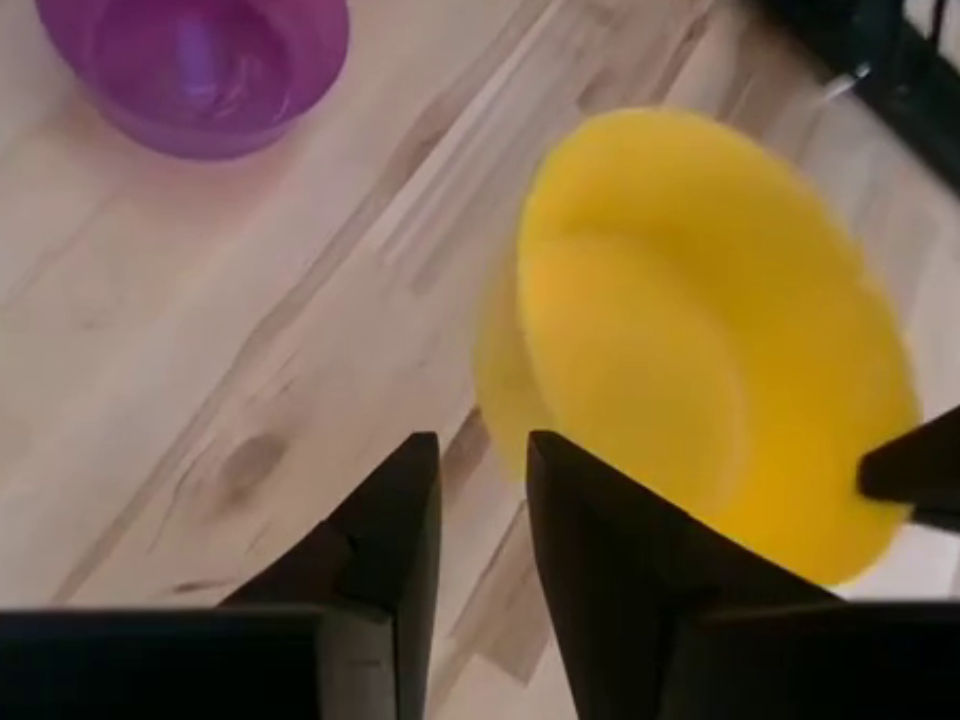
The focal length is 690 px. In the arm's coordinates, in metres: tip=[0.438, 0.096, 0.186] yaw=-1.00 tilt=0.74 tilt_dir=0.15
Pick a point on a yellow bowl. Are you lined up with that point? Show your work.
Yellow bowl: at (691, 345)
Where the gripper would land if lowered vertically: (283, 519)
Error right in the image ≈ 0.092 m
Error up in the image ≈ 0.045 m
Image right, in the arm's axes = (cos(yaw), sin(yaw)) = (cos(-1.00), sin(-1.00)) = (0.540, -0.841)
Image up, in the arm's axes = (-sin(yaw), cos(yaw)) = (0.841, 0.540)
Move = error right × image right + error up × image up = 0.092 × (0.540, -0.841) + 0.045 × (0.841, 0.540) = (0.088, -0.053) m
Target = tip + move = (0.438, 0.096) + (0.088, -0.053) = (0.526, 0.043) m
Length of the move = √(0.088² + (-0.053)²) = 0.103 m
Lined up (within 0.02 m)? 0.103 ≥ 0.02, so no
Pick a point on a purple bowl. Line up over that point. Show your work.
Purple bowl: at (198, 39)
Where the gripper would land if lowered vertically: (283, 519)
Error right in the image ≈ -0.056 m
Error up in the image ≈ 0.211 m
Image right, in the arm's axes = (cos(yaw), sin(yaw)) = (cos(-1.00), sin(-1.00)) = (0.540, -0.841)
Image up, in the arm's axes = (-sin(yaw), cos(yaw)) = (0.841, 0.540)
Move = error right × image right + error up × image up = -0.056 × (0.540, -0.841) + 0.211 × (0.841, 0.540) = (0.147, 0.161) m
Target = tip + move = (0.438, 0.096) + (0.147, 0.161) = (0.585, 0.257) m
Length of the move = √(0.147² + 0.161²) = 0.218 m
Lined up to begin with (within 0.02 m)? 0.218 ≥ 0.02, so no
